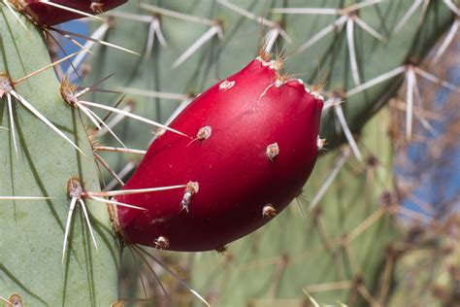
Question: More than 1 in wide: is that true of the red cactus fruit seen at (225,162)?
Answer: yes

